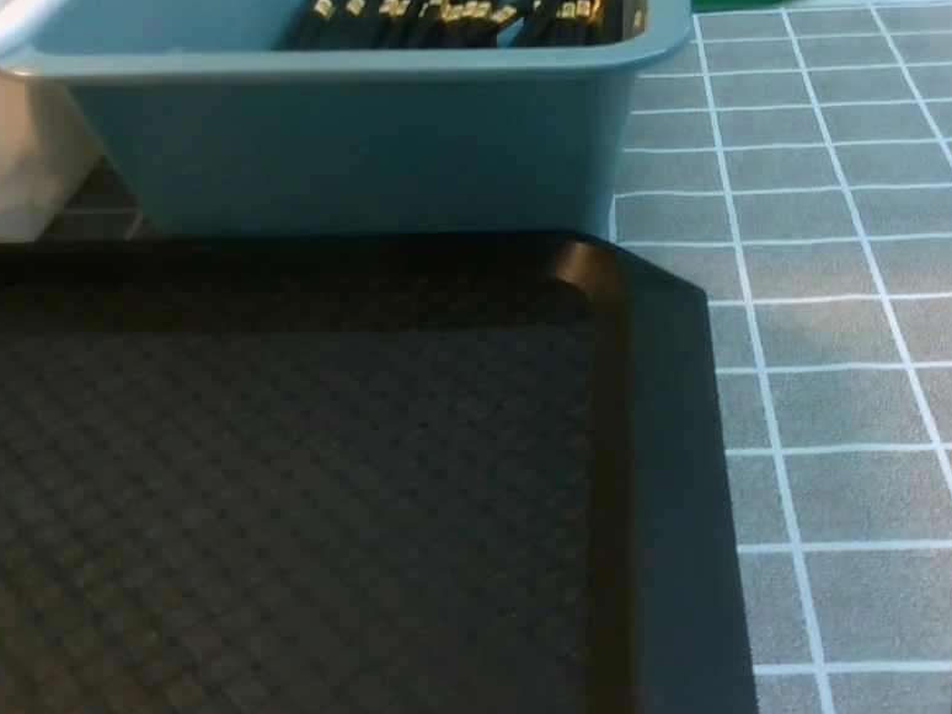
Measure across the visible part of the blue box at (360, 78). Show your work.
Actual size ~ 18.8 cm
Edge pixels: (25, 78), (634, 78)
Size in the image = 634 - 25 = 609 px
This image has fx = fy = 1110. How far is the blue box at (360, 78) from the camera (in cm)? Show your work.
Depth = focal length * actual size / size in the image = 1110 * 18.8 / 609 = 34.3 cm
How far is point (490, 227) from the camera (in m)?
0.398
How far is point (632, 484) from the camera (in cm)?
26.8
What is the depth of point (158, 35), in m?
0.442
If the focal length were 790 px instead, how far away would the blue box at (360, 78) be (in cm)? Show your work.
Depth = focal length * actual size / size in the image = 790 * 18.8 / 609 = 24.4 cm
